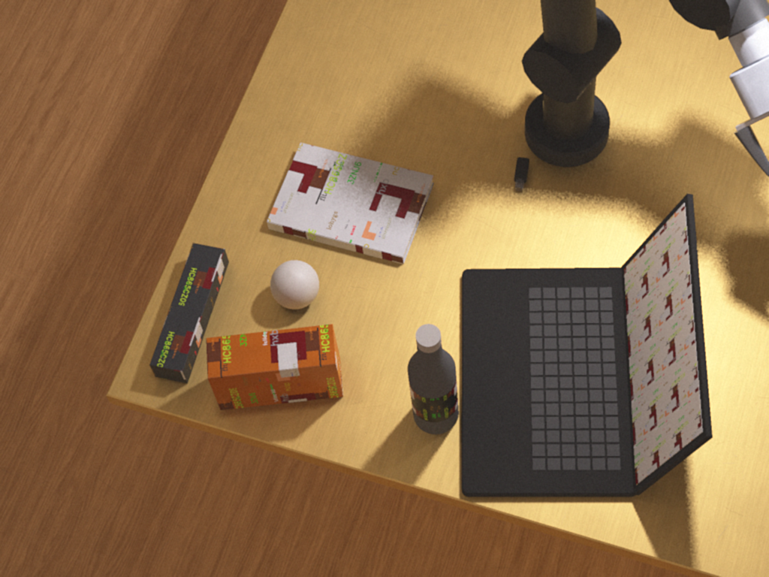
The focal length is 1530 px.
So how far away from us is point [371, 497] in this picture? 2.74 metres
From this vantage point, how far off is the book seen at [351, 203]? 2.15 metres
What's the camera's distance to the plug seen at [521, 173]? 2.16 metres
Point [54, 343] nearer to the lens than the box seen at [189, 313]? (Y/N) N
Estimate depth: the ball seen at [294, 284]. 2.04 metres
Between point [371, 497] and the plug seen at [521, 173], what's the distance? 0.82 metres
